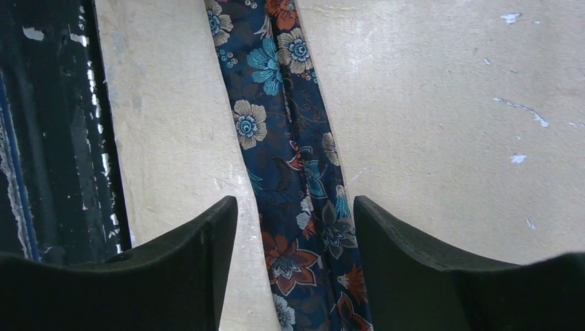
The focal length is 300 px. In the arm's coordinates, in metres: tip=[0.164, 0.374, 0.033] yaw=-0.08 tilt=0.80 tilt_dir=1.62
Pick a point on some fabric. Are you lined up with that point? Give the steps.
Fabric: at (285, 137)
Where the gripper would land if it went straight down: (298, 195)
Offset right in the image ≈ -0.008 m
Offset up in the image ≈ 0.031 m
Image right, in the arm's axes = (cos(yaw), sin(yaw)) = (cos(-0.08), sin(-0.08)) = (0.997, -0.080)
Image up, in the arm's axes = (-sin(yaw), cos(yaw)) = (0.080, 0.997)
Move = offset right × image right + offset up × image up = -0.008 × (0.997, -0.080) + 0.031 × (0.080, 0.997) = (-0.005, 0.032) m
New position = tip + move = (0.164, 0.374) + (-0.005, 0.032) = (0.159, 0.406) m
Distance to move = √((-0.005)² + 0.032²) = 0.032 m
Lined up (within 0.02 m)? 0.032 ≥ 0.02, so no
